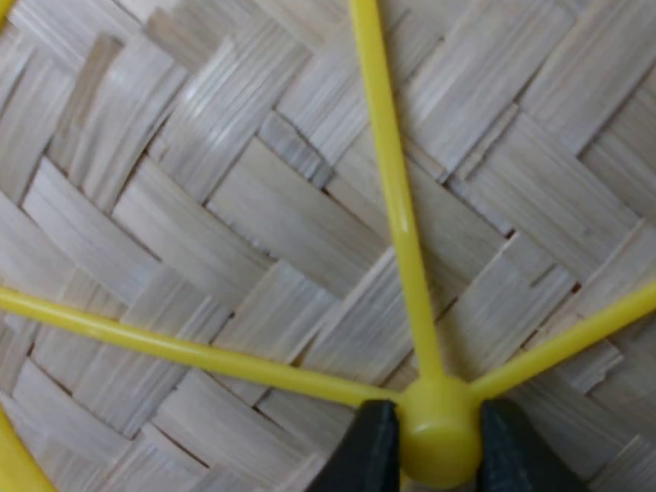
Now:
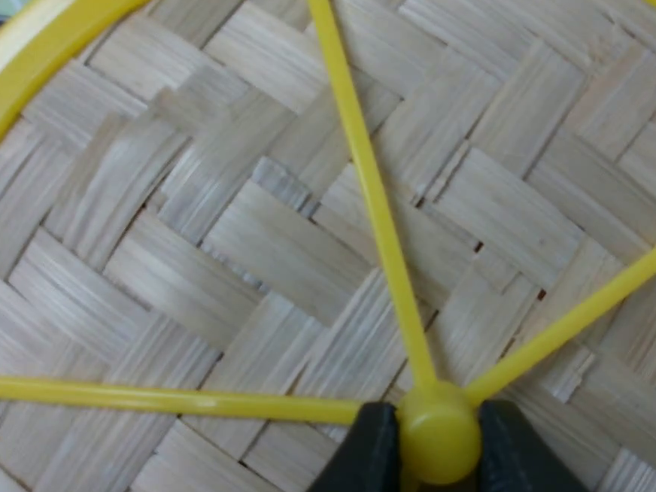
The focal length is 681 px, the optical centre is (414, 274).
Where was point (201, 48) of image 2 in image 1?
out of view
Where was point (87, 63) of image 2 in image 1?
out of view
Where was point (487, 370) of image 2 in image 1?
moved
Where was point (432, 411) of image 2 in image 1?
moved
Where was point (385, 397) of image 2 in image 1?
moved
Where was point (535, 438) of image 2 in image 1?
on the gripper
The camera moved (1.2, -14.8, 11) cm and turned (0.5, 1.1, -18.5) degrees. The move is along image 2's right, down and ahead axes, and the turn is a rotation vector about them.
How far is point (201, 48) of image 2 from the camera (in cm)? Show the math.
In image 1: out of view, so can't triangulate
Estimated depth ≈ 12.5 cm
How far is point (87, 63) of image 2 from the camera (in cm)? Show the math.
In image 1: out of view, so can't triangulate
Estimated depth ≈ 12.4 cm
